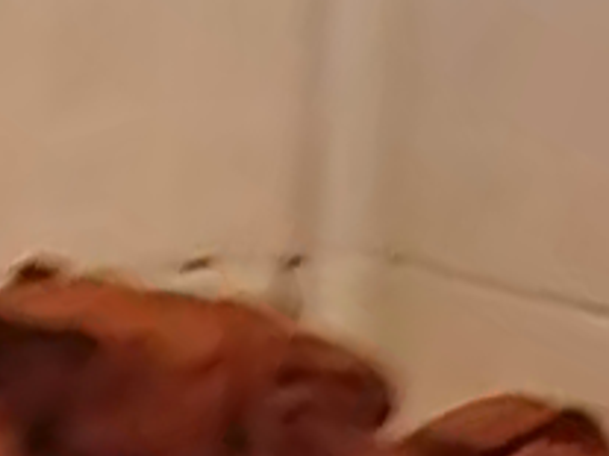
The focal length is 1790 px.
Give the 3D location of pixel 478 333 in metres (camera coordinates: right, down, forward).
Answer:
(0.091, 0.056, 0.936)

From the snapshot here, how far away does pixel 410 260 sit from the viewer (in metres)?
0.972

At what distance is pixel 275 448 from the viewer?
0.449m

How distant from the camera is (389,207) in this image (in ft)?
3.216

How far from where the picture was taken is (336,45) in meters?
0.979

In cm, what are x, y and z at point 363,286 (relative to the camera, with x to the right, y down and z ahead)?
(3.2, 3.2, 97.1)

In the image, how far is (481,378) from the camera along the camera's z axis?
0.934 m

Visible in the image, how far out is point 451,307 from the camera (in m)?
0.949

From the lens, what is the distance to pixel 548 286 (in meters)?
0.900

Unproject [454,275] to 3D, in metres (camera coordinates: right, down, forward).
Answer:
(0.080, 0.025, 0.947)

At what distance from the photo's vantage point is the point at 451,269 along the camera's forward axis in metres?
0.949

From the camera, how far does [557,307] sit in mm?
896
